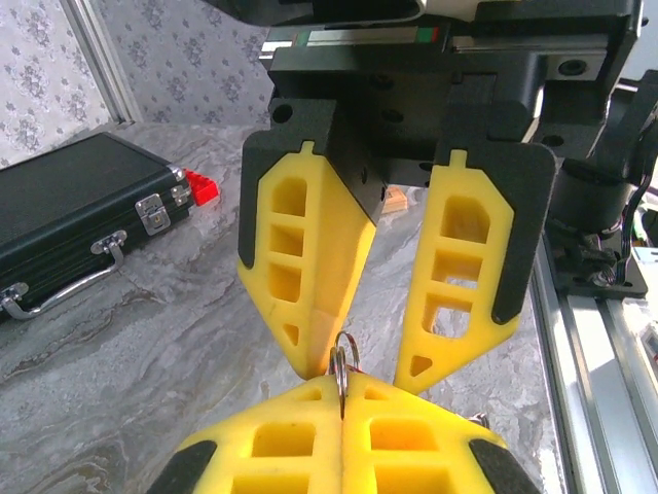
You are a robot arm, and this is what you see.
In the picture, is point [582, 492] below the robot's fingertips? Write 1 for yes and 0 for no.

1

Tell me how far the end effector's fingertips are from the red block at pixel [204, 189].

Approximately 0.45 m

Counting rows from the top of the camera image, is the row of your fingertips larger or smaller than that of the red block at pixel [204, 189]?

Larger

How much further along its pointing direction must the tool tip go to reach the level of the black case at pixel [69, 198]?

Approximately 0.31 m

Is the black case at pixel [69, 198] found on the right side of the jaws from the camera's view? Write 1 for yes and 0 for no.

0

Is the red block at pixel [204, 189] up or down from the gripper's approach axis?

Down

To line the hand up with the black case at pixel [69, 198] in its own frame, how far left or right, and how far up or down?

Left by 0.27 m / down by 0.06 m

